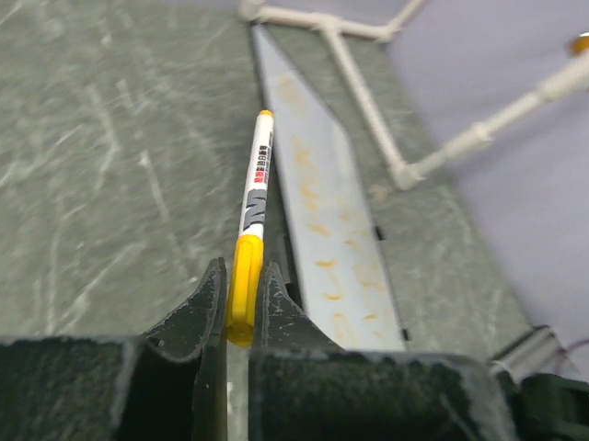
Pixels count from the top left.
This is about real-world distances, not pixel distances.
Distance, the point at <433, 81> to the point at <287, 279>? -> Straight line: 73.3 cm.
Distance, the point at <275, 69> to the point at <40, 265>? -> Straight line: 31.6 cm.
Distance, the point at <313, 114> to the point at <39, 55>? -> Straight line: 35.1 cm.
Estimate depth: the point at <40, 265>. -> 37.6 cm from the camera.
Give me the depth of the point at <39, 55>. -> 47.0 cm or so.
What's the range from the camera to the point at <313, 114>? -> 51.3 cm, roughly.
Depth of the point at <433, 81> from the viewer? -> Approximately 87.9 cm.
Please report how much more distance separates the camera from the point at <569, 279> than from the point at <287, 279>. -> Looks like 42.7 cm.
